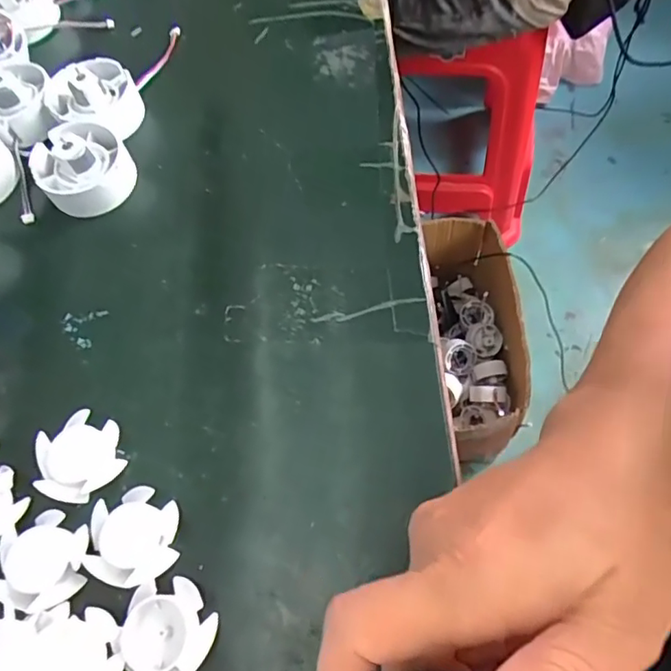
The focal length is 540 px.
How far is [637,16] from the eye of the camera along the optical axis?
32.40 inches

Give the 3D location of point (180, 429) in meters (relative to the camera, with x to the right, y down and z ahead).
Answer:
(-0.076, 0.047, 0.268)

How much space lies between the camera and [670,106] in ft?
3.968

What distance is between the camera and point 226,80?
367 millimetres

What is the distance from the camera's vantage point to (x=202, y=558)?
242 millimetres

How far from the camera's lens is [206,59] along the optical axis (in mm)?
381

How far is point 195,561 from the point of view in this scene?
242mm

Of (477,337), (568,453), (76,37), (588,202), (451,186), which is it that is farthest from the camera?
(588,202)

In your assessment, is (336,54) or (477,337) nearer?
(336,54)

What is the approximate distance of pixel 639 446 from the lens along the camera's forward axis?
0.582ft

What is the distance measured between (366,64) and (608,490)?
30.0 centimetres

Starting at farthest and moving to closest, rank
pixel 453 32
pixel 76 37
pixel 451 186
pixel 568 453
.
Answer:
pixel 451 186, pixel 453 32, pixel 76 37, pixel 568 453

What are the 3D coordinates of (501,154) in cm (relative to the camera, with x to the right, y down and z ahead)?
(28.8, -31.5, 94.5)

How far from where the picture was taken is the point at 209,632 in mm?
226

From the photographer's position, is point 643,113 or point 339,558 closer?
point 339,558

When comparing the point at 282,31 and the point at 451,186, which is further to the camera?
the point at 451,186

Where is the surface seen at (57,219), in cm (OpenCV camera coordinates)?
(-17.1, -7.1, 33.5)

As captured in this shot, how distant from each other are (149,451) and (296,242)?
0.135 meters

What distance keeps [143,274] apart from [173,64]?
173mm

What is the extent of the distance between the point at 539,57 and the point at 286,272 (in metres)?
0.707

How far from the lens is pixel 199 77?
37.4cm

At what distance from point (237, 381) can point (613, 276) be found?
1.036 m

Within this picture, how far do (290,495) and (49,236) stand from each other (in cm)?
22.0
